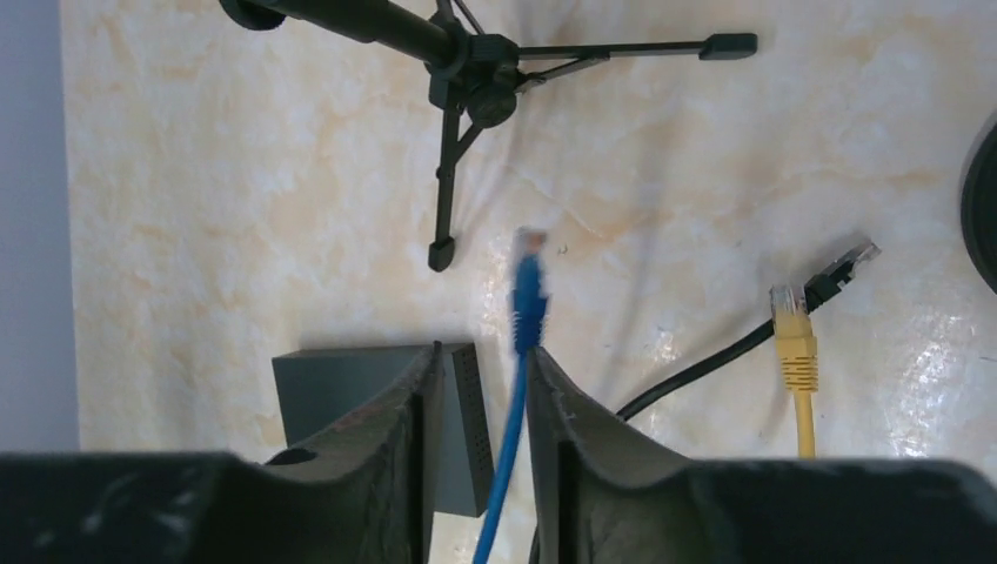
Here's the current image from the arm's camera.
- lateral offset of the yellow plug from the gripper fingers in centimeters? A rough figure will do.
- 12 centimetres to the right
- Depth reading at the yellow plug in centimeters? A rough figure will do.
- about 20 centimetres
